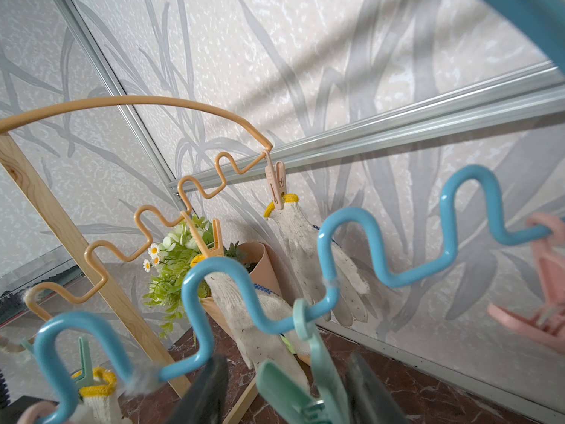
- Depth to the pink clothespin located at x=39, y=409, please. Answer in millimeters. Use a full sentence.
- In this image, the depth of the pink clothespin located at x=39, y=409 is roughly 138 mm.
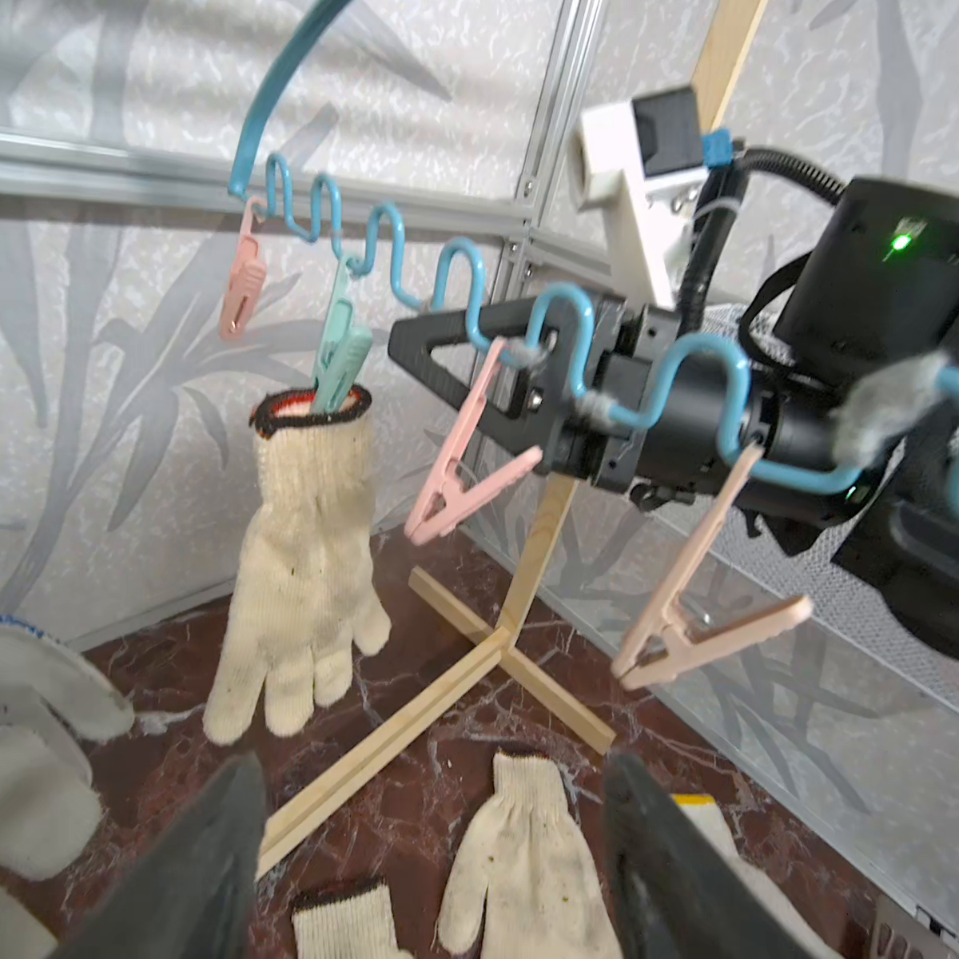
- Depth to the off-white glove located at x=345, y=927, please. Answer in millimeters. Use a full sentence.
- In this image, the depth of the off-white glove located at x=345, y=927 is roughly 368 mm.
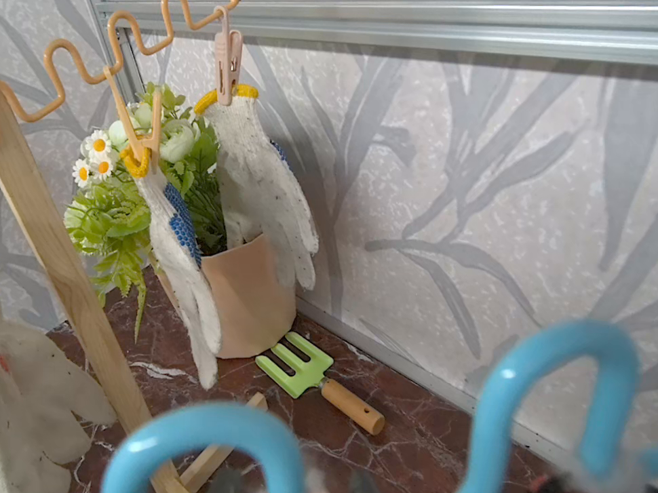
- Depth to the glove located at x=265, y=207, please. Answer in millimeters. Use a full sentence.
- In this image, the depth of the glove located at x=265, y=207 is roughly 470 mm.
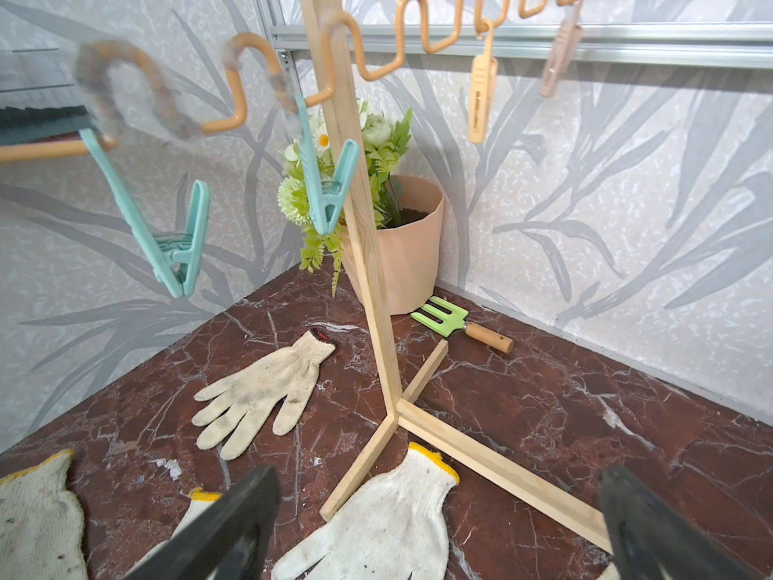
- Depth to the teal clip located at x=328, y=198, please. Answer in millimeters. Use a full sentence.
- In this image, the depth of the teal clip located at x=328, y=198 is roughly 180 mm.
